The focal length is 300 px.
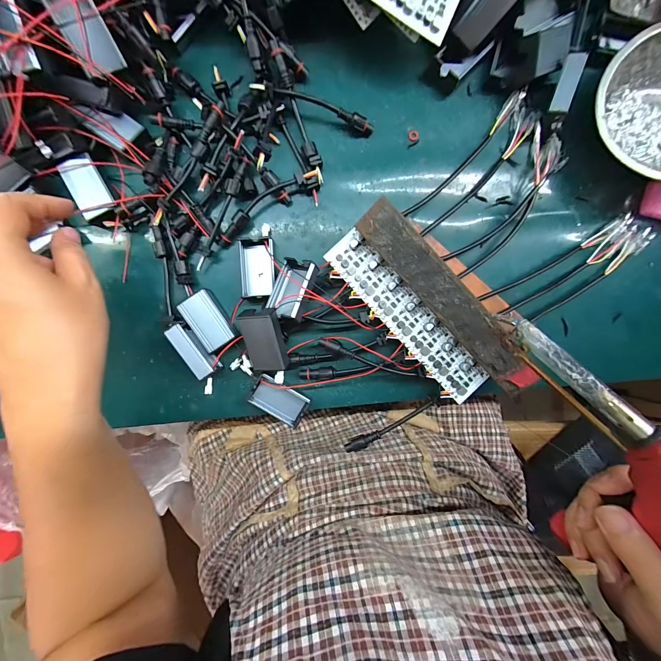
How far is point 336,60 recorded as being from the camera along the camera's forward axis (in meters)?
0.263

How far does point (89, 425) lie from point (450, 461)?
1.009 ft

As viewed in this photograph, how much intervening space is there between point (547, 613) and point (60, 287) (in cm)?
36.3

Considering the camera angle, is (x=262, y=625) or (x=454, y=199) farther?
(x=454, y=199)

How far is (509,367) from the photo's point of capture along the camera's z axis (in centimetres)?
24.0

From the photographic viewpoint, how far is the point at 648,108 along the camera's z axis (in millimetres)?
269

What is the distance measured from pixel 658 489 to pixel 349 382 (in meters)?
0.201

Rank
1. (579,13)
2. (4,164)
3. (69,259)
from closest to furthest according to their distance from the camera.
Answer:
(69,259), (4,164), (579,13)

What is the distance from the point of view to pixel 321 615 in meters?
0.180

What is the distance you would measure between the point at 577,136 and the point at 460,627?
1.230ft

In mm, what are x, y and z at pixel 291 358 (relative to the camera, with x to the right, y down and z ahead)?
(-35, 25, 266)

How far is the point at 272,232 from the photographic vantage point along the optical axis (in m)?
0.273

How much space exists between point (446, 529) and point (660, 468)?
5.56 inches

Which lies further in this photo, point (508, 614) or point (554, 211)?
point (554, 211)

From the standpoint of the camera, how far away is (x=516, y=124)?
272mm

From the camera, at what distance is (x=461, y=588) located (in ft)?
0.668

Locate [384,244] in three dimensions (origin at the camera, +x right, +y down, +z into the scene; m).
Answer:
(0.043, -0.068, 0.236)

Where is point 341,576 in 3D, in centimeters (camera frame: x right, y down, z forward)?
(0.7, 16.5, 20.1)

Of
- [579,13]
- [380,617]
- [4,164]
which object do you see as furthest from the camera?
[579,13]

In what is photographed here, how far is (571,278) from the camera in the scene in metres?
0.279

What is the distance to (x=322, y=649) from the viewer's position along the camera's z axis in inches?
6.52

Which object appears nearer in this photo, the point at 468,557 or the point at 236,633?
the point at 236,633

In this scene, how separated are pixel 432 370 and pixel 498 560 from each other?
0.465ft
